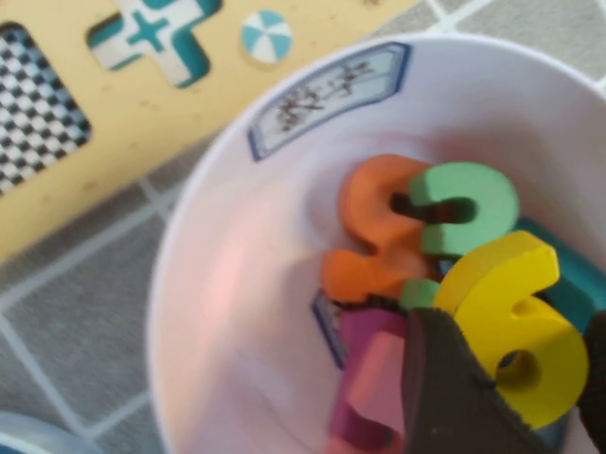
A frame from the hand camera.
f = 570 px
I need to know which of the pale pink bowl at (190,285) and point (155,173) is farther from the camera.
Point (155,173).

